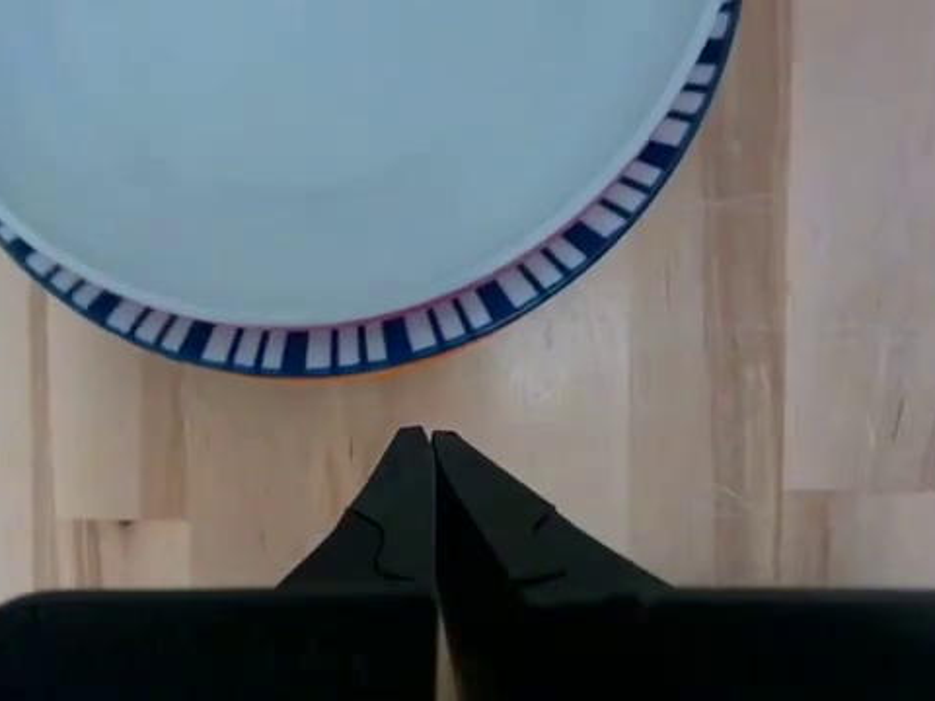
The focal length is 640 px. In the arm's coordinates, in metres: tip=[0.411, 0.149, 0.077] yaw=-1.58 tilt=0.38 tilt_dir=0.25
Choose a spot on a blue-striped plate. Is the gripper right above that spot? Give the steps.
Blue-striped plate: at (378, 343)
Where the gripper would land: (443, 415)
Gap right in the picture ~ -0.016 m
Gap up in the picture ~ 0.021 m
Picture right, in the arm's axes = (cos(yaw), sin(yaw)) = (cos(-1.58), sin(-1.58)) = (-0.009, -1.000)
Picture up, in the arm's axes = (-sin(yaw), cos(yaw)) = (1.000, -0.009)
Move = gap right * picture right + gap up * picture up = -0.016 * (-0.009, -1.000) + 0.021 * (1.000, -0.009) = (0.021, 0.016) m
Goal = tip + move = (0.411, 0.149) + (0.021, 0.016) = (0.432, 0.165) m
Distance to move = sqrt(0.021**2 + 0.016**2) = 0.026 m
Lined up (within 0.02 m)? 0.026 >= 0.02, so no
